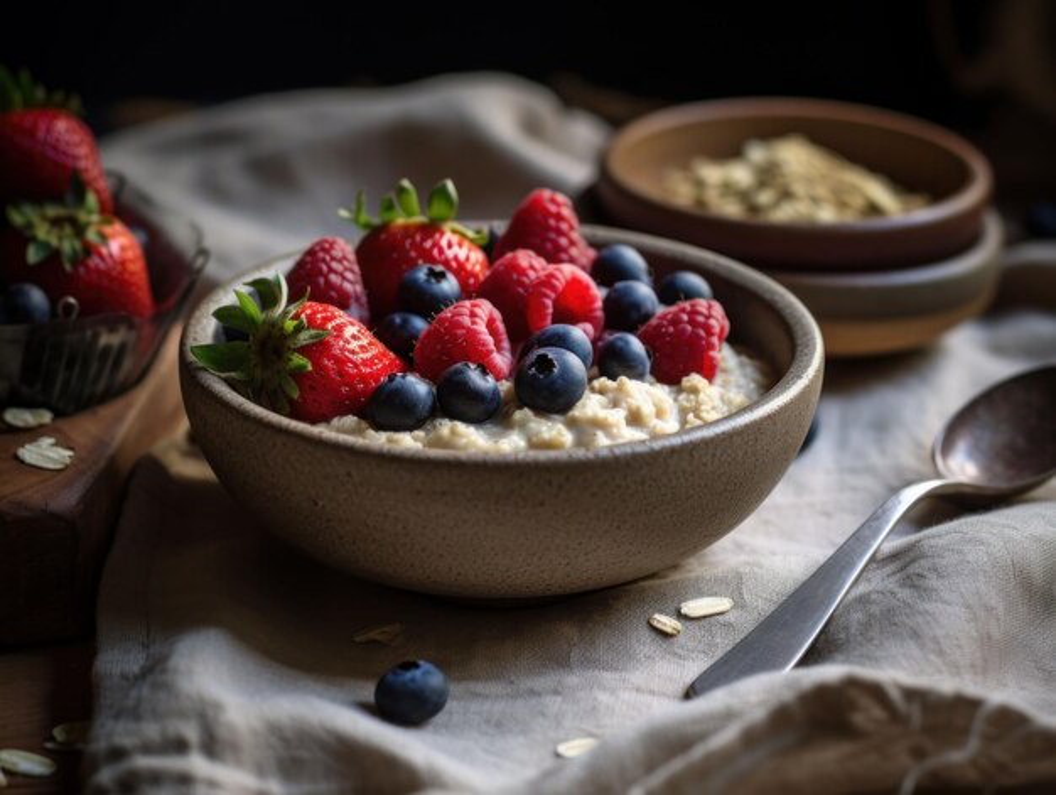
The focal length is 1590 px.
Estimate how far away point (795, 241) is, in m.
0.563
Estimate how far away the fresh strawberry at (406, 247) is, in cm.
40.5
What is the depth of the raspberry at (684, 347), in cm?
38.2
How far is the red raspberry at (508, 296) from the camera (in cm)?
38.9
